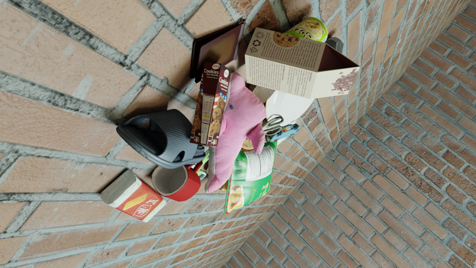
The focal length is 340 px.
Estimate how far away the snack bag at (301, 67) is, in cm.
67.2
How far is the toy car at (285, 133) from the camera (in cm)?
108.8
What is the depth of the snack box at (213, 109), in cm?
60.3
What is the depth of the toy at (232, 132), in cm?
73.7
